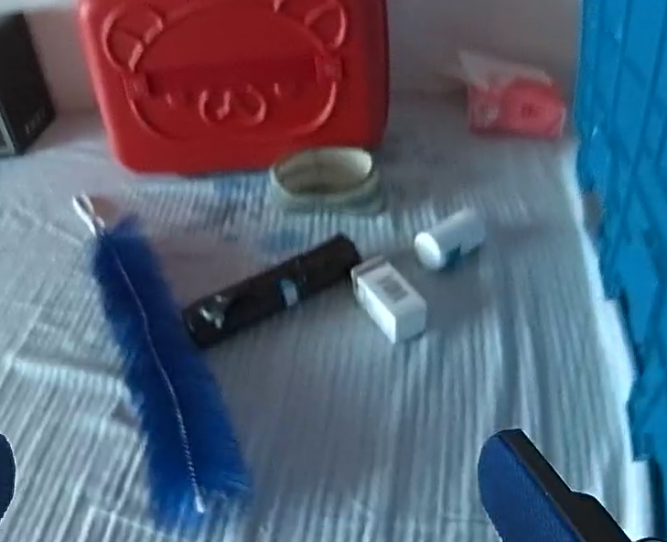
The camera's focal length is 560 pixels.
**Depth reading at the surface at (428, 223) (mm)?**
Its depth is about 512 mm.

**From the camera, how far is the surface at (19, 302) (mm)?**
Somewhere near 459 mm.

**Guess how far the surface at (636, 105) is from the lens. Answer in mm.**
282 mm from the camera.

**What's the as-the-crow-flies distance from the surface at (284, 308) to the surface at (636, 105) (mm)?**
Around 294 mm, point to point.

**How far into the scene is the surface at (284, 308), counting from the camera (mm)?**
The depth is 439 mm.

